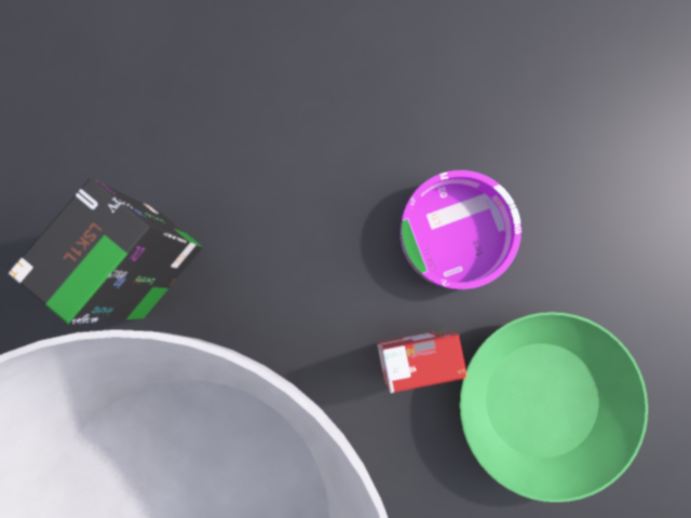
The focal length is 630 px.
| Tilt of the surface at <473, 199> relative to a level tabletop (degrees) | 0 |
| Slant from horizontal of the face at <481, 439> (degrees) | 50 |
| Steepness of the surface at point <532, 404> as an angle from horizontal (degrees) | 0 |
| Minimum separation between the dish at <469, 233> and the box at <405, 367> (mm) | 24 |
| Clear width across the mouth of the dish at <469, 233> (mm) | 60 |
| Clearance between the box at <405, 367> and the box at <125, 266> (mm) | 117 |
